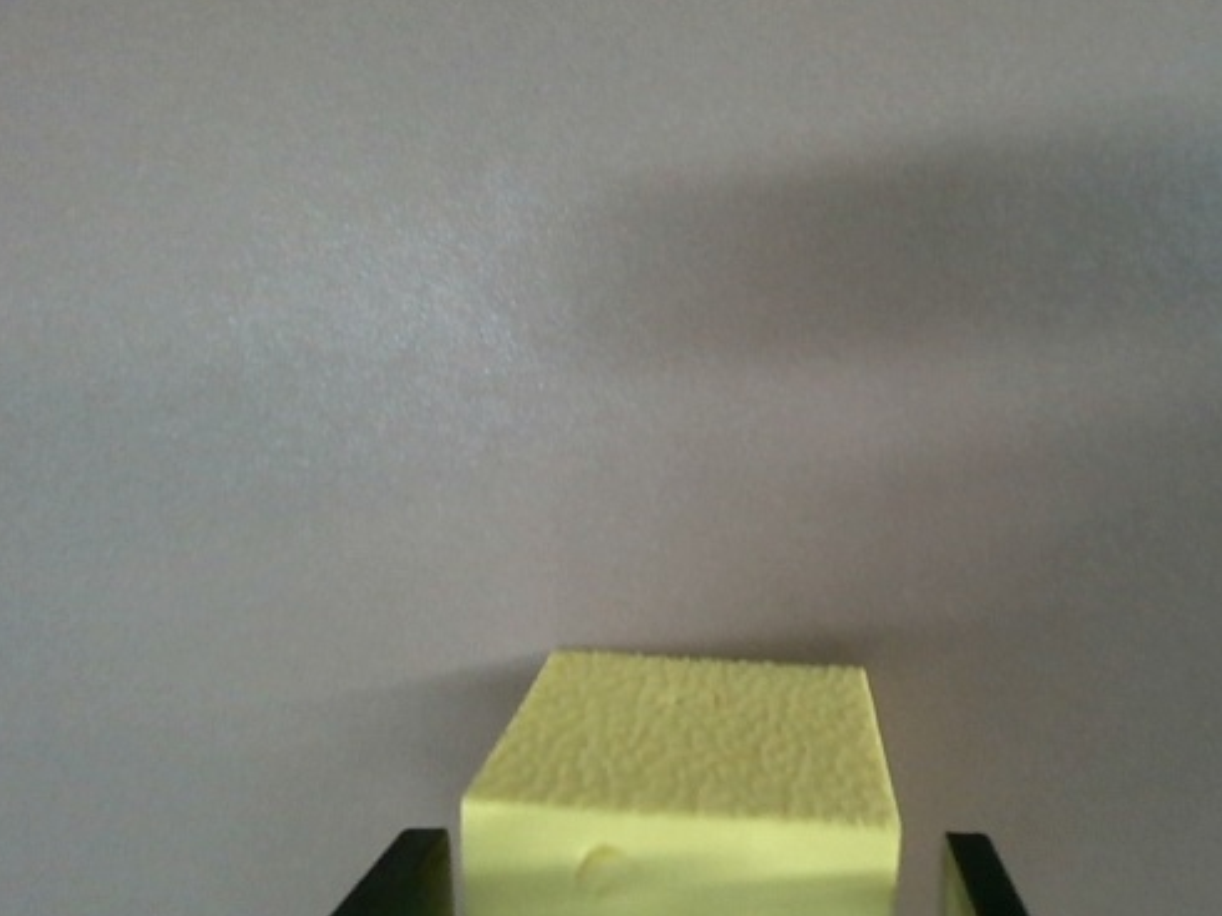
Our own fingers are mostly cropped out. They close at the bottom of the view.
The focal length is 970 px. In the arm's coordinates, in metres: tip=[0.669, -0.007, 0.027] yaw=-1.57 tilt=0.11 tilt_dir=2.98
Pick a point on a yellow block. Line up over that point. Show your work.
Yellow block: pixel (683, 835)
Going straight down, the gripper lands at: (693, 898)
Gap right in the image: about 0.002 m
Gap up in the image: about 0.028 m
Image right, in the arm's axes = (cos(yaw), sin(yaw)) = (cos(-1.57), sin(-1.57)) = (0.001, -1.000)
Image up, in the arm's axes = (-sin(yaw), cos(yaw)) = (1.000, 0.001)
Move = gap right * image right + gap up * image up = 0.002 * (0.001, -1.000) + 0.028 * (1.000, 0.001) = (0.028, -0.002) m
New position = tip + move = (0.669, -0.007) + (0.028, -0.002) = (0.697, -0.009) m
Distance to move = sqrt(0.028^2 + (-0.002)^2) = 0.028 m
Lined up already (within 0.02 m)? 0.028 >= 0.02, so no
